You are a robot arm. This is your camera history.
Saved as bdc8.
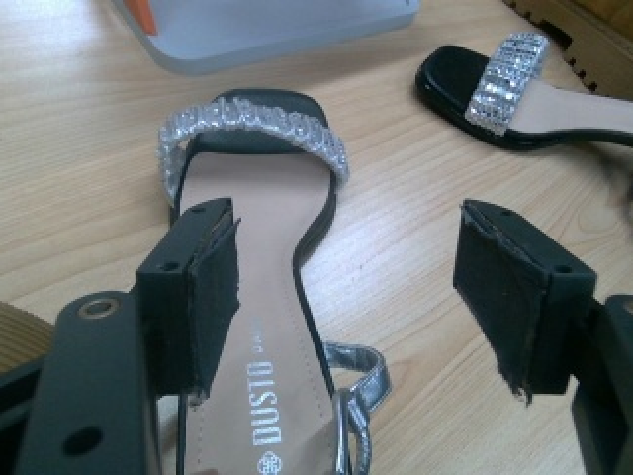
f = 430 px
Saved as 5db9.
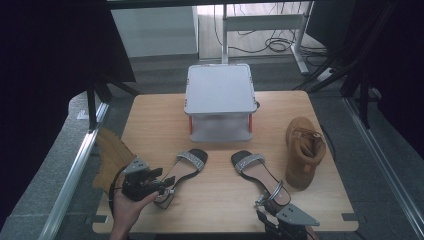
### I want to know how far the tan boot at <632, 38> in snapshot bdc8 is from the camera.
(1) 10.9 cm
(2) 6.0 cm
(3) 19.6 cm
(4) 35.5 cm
(4)

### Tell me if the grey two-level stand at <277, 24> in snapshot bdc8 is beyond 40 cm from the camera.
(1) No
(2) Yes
(1)

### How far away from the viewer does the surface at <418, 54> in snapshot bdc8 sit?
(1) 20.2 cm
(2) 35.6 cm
(2)

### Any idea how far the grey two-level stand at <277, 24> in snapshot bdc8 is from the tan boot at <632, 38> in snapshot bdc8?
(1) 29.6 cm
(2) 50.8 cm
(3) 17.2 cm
(1)

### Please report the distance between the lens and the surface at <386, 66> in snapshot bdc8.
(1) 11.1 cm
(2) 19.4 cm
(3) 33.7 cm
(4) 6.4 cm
(3)

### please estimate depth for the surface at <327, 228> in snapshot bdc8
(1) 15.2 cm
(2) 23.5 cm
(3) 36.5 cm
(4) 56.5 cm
(2)

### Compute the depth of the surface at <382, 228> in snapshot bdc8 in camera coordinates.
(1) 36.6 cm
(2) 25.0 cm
(2)

